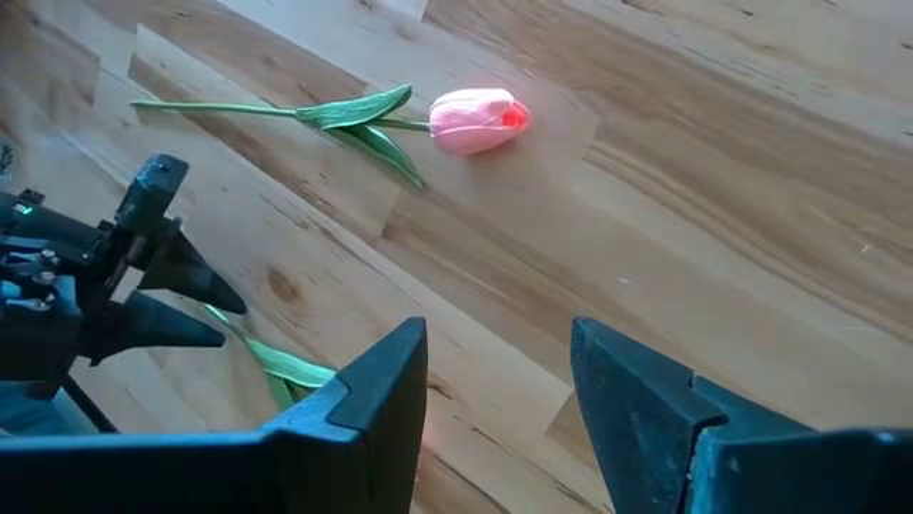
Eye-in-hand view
Only counting the approach direction, the pink tulip is forward of the fingertip plane by 134 mm.
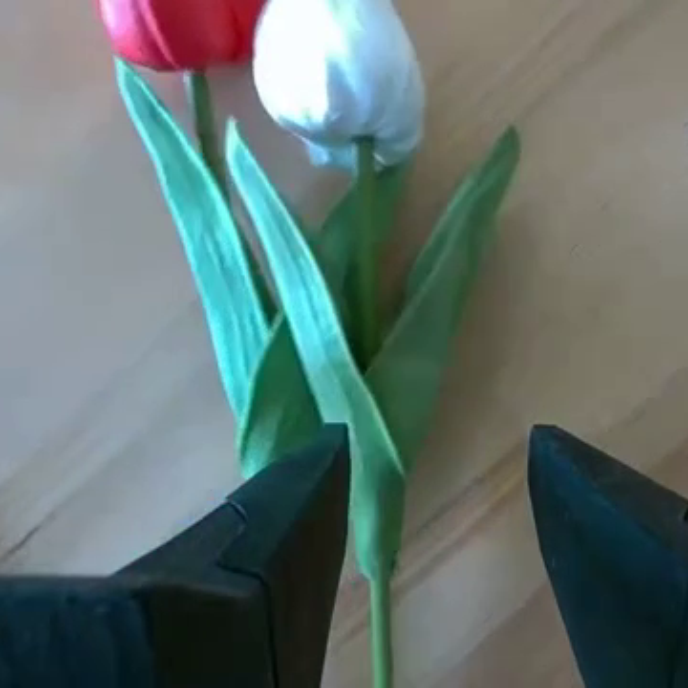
Only counting the approach direction, the red tulip at <180, 29> is forward of the fingertip plane by 29 mm.
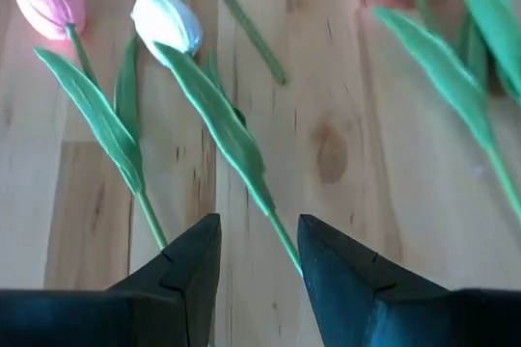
Only counting the approach direction, the white tulip at <165, 23> is forward of the fingertip plane by 81 mm.
